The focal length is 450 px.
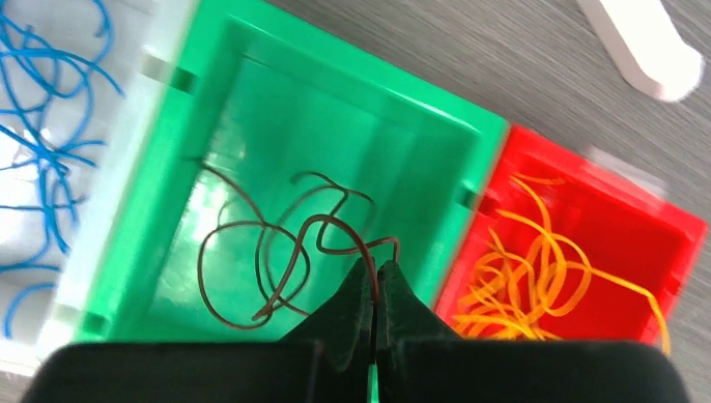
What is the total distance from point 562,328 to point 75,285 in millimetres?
235

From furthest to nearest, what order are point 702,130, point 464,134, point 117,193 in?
point 702,130 → point 464,134 → point 117,193

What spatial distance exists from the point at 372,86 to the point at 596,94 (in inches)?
6.86

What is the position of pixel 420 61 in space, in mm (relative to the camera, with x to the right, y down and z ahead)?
(35, -76, 243)

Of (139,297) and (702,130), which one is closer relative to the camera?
(139,297)

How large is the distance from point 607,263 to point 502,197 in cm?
10.5

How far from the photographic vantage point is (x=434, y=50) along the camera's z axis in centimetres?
24.4

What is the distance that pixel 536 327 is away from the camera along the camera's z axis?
0.770 ft

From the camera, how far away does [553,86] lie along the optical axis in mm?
260

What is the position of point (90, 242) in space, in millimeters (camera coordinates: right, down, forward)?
(-88, 14, 154)

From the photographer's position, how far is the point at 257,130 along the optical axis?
9.08 inches

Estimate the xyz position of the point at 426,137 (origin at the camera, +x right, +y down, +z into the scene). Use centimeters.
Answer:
(3.6, -3.2, 22.4)

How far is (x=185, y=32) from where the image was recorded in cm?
14.9

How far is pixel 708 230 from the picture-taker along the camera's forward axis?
298mm

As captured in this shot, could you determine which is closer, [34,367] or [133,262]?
[133,262]

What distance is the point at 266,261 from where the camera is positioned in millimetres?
241

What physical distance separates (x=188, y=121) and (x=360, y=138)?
4.15 inches

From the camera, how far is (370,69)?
0.162 metres

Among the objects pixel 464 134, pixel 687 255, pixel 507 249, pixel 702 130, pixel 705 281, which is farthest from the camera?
pixel 705 281

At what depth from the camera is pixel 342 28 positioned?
0.233 m

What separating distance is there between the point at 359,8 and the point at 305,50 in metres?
0.092

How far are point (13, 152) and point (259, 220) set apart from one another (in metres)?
0.112

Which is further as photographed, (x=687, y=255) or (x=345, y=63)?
(x=687, y=255)
